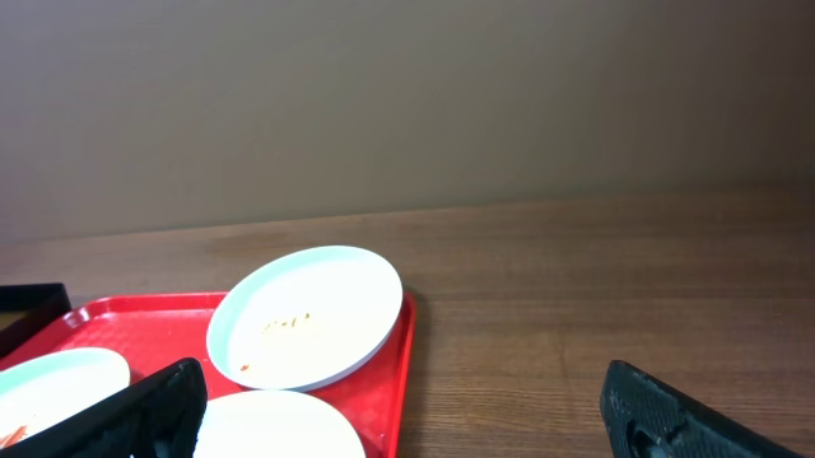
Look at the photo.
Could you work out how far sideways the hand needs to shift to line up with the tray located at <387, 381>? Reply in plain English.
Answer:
The lateral move that lines the hand up with the tray located at <387, 381> is 1.4 cm to the left.
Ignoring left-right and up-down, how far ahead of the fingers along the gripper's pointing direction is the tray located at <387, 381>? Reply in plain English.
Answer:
Counting only the direction the gripper points, the tray located at <387, 381> is ahead of the jaw tips by 17.7 cm.
